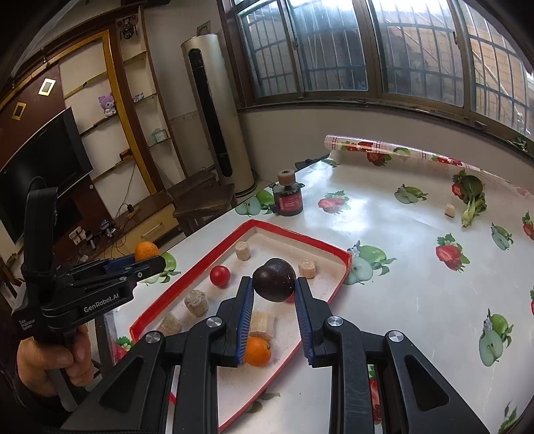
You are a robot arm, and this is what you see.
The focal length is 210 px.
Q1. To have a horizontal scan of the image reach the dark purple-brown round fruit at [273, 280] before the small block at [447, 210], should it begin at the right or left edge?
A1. left

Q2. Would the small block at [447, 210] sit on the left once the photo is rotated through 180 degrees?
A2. yes

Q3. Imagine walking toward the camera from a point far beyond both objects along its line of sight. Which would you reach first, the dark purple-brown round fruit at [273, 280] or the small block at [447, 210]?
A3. the small block

